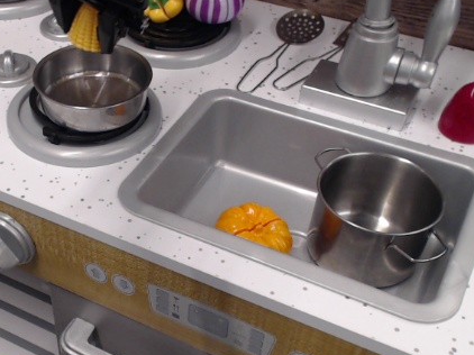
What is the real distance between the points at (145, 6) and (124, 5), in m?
0.02
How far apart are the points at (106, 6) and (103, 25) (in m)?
0.01
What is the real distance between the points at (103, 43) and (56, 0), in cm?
4.8
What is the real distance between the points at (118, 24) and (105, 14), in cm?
1.3
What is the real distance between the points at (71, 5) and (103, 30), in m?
0.05
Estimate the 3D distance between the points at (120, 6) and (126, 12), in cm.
0.8
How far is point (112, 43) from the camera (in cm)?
53.9
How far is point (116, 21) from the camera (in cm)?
51.3
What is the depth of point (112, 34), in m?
0.53
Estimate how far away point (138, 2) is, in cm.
49.8
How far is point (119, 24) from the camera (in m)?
0.52
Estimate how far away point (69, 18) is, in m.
0.56
